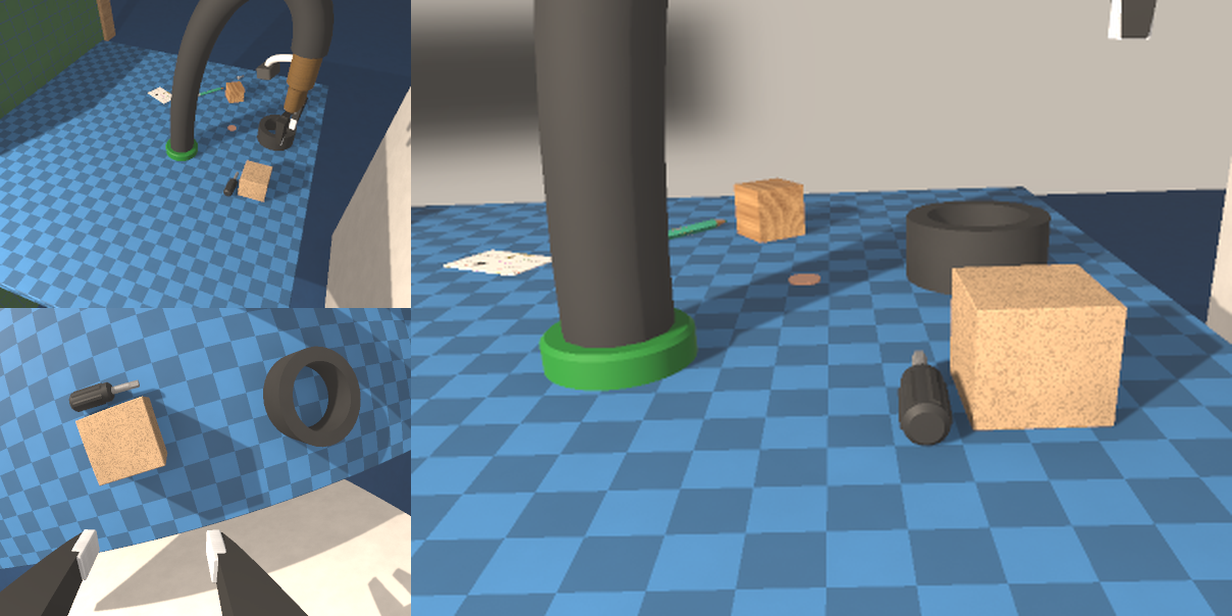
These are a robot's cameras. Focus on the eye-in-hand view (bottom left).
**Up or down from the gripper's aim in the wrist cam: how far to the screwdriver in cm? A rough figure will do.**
8 up

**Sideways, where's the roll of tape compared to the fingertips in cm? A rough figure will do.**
20 to the right

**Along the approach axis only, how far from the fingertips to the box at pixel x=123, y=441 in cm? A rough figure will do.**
11

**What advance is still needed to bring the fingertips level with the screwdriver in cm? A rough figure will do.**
15

